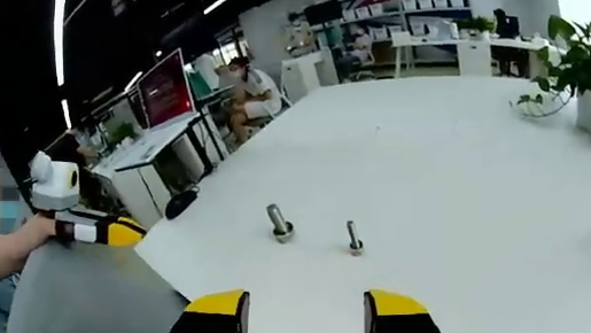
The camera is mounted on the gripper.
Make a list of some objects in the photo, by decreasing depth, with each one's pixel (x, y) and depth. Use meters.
- white storage box: [379, 33], 5.089 m
- white desk: [153, 179], 2.027 m
- computer monitor: [166, 95], 0.792 m
- black computer mouse: [179, 202], 0.628 m

